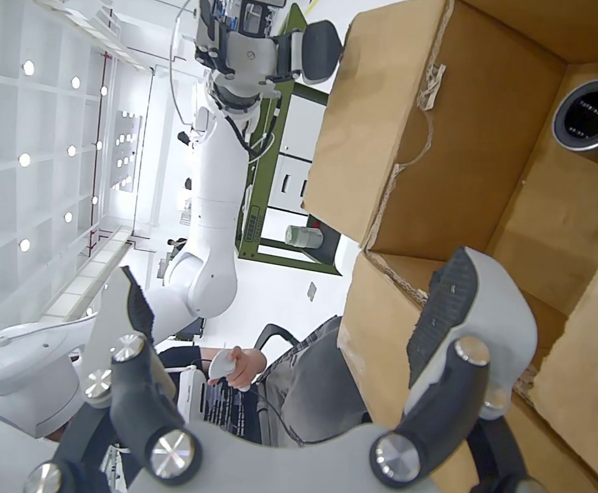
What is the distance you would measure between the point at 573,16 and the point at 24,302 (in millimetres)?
6756

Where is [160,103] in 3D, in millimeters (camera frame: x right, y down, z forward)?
(-2930, -2997, 6113)

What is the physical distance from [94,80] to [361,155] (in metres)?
7.845

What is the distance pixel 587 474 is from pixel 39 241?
22.753 ft

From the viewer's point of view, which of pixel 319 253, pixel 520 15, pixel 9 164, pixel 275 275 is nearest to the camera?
pixel 520 15

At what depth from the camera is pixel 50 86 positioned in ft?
16.036

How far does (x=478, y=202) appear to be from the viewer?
1.018ft

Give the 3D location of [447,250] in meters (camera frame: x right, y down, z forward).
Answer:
(0.161, 0.004, 0.327)

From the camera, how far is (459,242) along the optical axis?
0.327 m

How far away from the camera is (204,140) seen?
0.415 meters

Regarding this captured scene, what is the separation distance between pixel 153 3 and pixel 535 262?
22.558ft

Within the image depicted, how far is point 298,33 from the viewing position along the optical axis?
308 mm

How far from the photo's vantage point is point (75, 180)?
587.6 centimetres

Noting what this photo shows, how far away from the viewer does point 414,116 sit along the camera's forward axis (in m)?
0.261

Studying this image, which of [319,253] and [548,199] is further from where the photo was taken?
[319,253]

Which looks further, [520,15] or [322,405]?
[322,405]

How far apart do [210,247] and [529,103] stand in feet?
1.430

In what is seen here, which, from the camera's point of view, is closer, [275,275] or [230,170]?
[230,170]

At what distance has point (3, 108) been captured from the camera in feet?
13.355

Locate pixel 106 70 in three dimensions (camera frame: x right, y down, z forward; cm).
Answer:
(-408.4, -370.7, 602.3)

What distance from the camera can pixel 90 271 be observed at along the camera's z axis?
573.2 cm

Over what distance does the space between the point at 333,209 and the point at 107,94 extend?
767.9 centimetres

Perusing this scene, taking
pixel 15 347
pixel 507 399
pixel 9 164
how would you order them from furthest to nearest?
pixel 9 164
pixel 15 347
pixel 507 399
